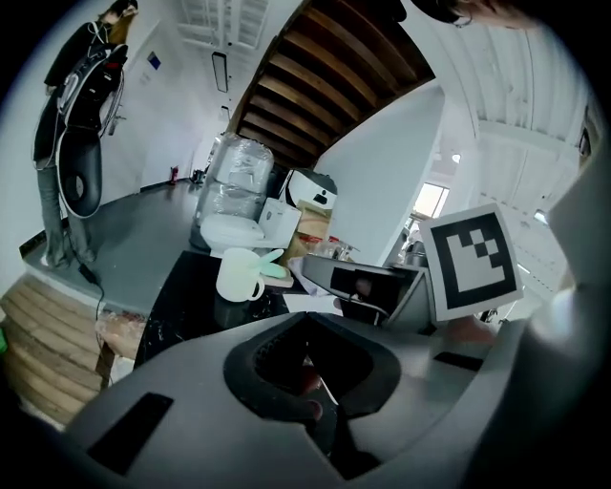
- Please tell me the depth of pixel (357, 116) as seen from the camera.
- Approx. 1.39 m
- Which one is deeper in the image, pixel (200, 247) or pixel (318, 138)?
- Pixel (318, 138)
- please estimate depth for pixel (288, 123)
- Approx. 1.58 m
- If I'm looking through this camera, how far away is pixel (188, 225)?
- Approx. 1.54 m
